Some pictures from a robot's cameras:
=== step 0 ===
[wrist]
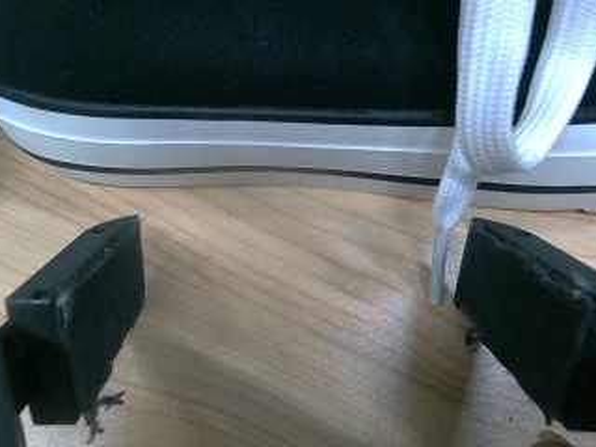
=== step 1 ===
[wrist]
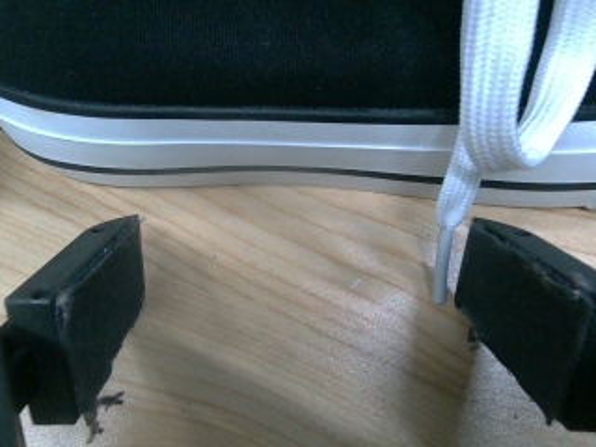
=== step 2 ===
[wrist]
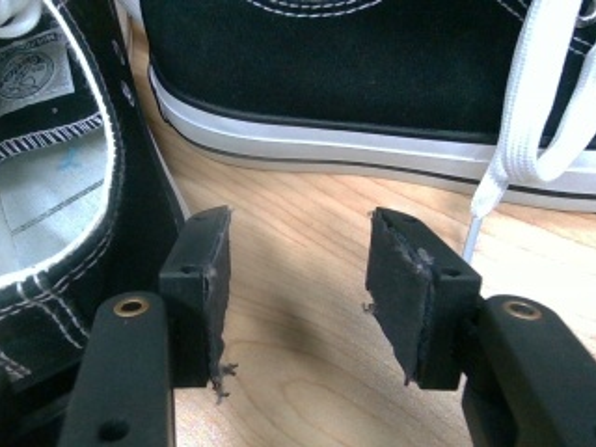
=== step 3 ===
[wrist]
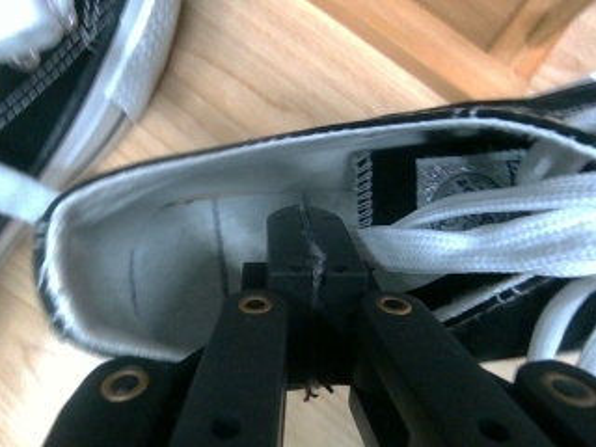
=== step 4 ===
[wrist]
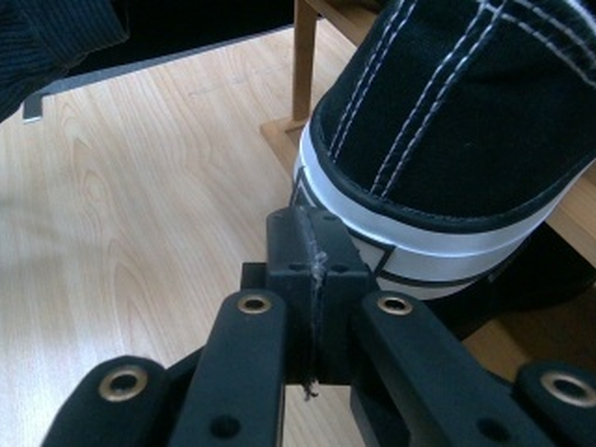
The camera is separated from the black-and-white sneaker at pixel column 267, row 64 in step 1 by 3.3 in.
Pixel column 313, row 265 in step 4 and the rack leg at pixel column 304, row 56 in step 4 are 13.6 in apart.
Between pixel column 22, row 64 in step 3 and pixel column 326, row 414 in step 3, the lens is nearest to pixel column 22, row 64 in step 3.
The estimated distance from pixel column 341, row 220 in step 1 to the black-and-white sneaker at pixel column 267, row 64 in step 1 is 1.9 in.
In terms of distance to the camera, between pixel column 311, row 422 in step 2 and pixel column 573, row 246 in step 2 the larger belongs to pixel column 573, row 246 in step 2.
